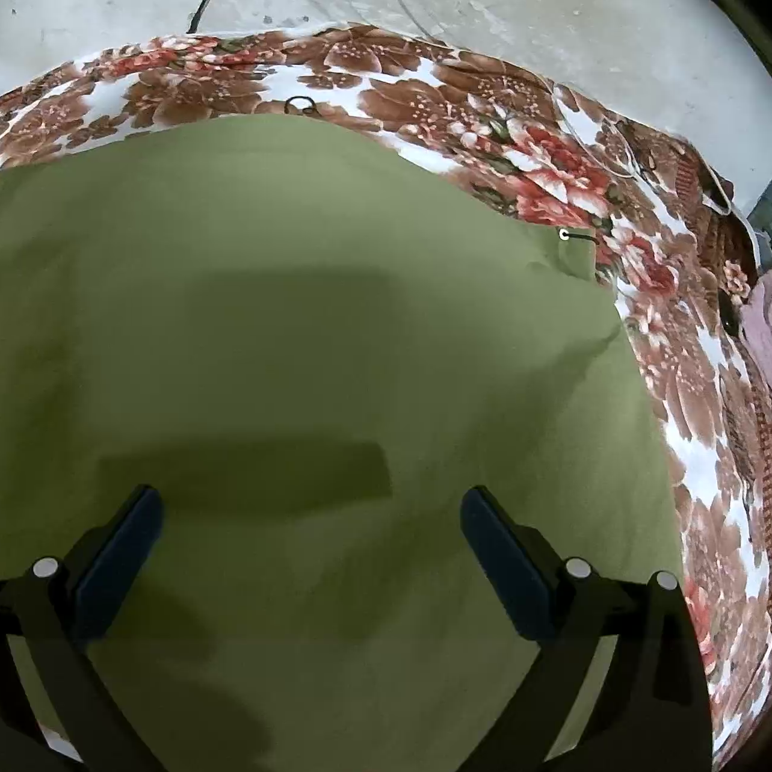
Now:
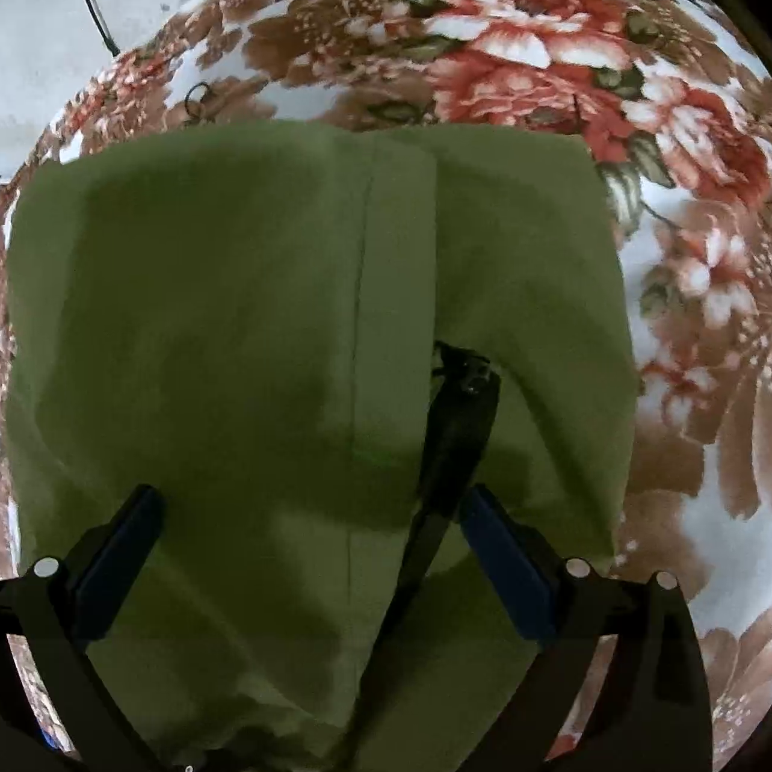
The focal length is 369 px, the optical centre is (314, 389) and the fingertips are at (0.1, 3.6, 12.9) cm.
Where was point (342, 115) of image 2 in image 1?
[456, 181]
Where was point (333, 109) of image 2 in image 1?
[450, 174]
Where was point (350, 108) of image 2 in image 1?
[461, 179]
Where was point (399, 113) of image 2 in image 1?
[494, 198]
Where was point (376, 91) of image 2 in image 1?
[481, 177]
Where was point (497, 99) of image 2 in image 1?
[549, 213]
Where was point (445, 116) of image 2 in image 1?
[521, 211]
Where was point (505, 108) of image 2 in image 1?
[553, 220]
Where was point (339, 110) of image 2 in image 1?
[454, 176]
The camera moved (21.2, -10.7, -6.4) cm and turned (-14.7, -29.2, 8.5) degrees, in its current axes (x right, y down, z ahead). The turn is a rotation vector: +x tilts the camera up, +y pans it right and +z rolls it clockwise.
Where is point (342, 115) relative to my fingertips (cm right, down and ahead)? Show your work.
Match in image 1: (456, 181)
Lens distortion: too large to triangulate
Estimated depth ~ 21.1 cm
Right of the camera ~ 2.0 cm
Down from the camera ~ -19.6 cm
Offset = (right, down, depth) - fingertips = (2.0, -19.6, 21.1) - (0.1, 3.6, 12.9) = (1.9, -23.2, 8.2) cm
Between the fingers? no
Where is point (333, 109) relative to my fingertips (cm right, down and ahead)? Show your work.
Match in image 1: (450, 174)
Lens distortion: too large to triangulate
Estimated depth ~ 21.5 cm
Right of the camera ~ 1.4 cm
Down from the camera ~ -20.6 cm
Offset = (right, down, depth) - fingertips = (1.4, -20.6, 21.5) - (0.1, 3.6, 12.9) = (1.3, -24.2, 8.6) cm
Between the fingers? no
